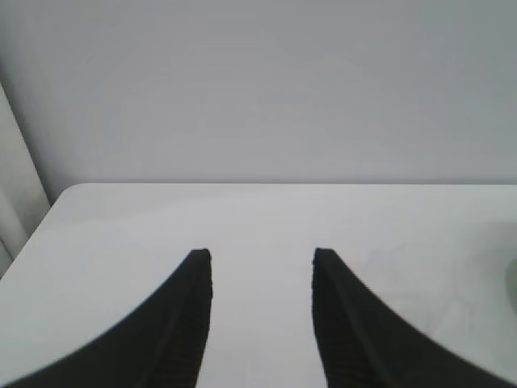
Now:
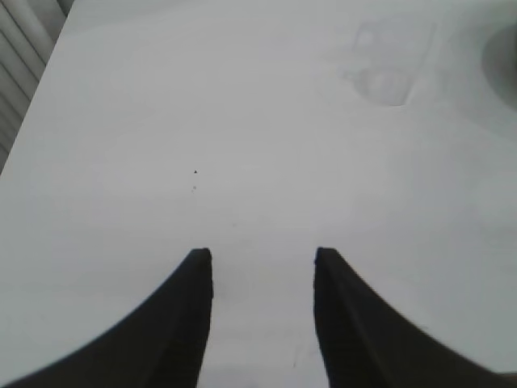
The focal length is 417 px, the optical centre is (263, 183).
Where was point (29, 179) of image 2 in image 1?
out of view
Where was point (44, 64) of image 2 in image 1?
[10, 260]
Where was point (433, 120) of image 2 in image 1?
hidden
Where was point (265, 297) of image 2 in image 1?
out of view
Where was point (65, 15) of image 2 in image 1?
[49, 206]
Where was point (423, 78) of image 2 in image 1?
[441, 309]
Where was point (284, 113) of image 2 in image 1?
[280, 347]
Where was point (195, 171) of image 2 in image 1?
out of view
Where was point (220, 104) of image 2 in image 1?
hidden
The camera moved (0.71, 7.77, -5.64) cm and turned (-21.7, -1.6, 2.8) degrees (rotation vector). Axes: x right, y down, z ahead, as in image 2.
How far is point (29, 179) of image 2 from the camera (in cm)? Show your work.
In image 1: out of view, so can't triangulate
Depth ~ 44.7 cm
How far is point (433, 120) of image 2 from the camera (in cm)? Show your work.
In image 1: hidden, so can't triangulate
Depth ~ 46.2 cm
